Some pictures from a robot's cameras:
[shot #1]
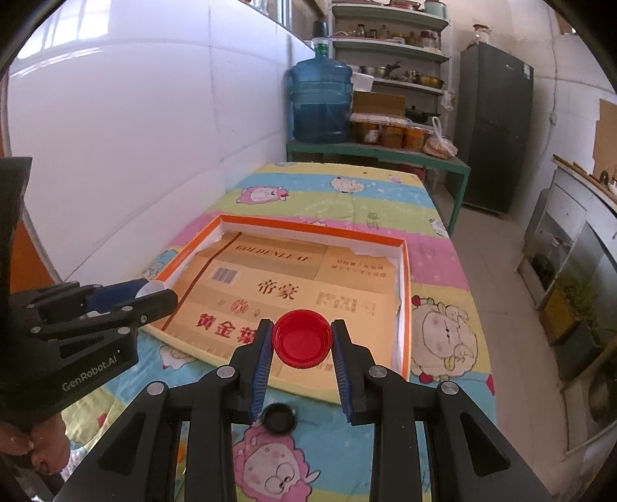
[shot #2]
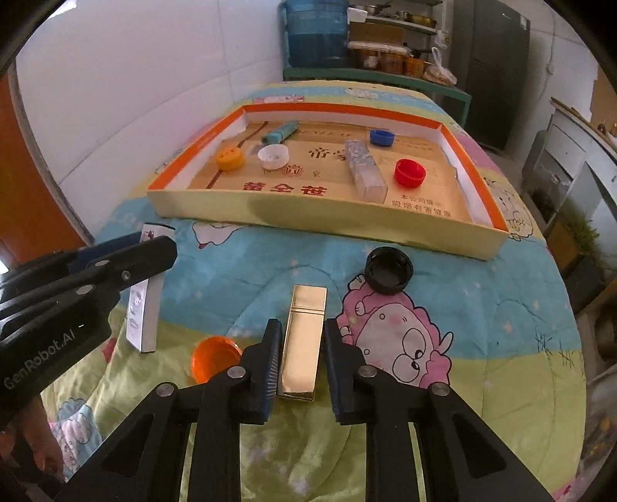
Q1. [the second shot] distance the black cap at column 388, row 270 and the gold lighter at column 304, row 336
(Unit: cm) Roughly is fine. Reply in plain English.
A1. The direct distance between the black cap at column 388, row 270 and the gold lighter at column 304, row 336 works out to 7 centimeters.

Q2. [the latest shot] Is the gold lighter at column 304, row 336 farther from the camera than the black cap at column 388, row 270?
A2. Nope

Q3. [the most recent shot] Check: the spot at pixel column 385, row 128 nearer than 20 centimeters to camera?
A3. Nope

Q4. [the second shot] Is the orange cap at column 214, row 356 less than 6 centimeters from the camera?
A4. Nope

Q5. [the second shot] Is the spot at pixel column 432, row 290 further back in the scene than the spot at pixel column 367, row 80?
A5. Nope

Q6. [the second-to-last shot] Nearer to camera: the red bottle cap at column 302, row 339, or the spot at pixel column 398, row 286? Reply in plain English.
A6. Weighing the red bottle cap at column 302, row 339 against the spot at pixel column 398, row 286 for camera distance, the nearer is the red bottle cap at column 302, row 339.

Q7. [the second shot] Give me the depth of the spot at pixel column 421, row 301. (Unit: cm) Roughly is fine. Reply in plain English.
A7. The distance between the lens and the spot at pixel column 421, row 301 is 14 centimeters.

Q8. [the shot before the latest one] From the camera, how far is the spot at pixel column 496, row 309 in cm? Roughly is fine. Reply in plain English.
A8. The spot at pixel column 496, row 309 lies at roughly 86 centimeters from the camera.

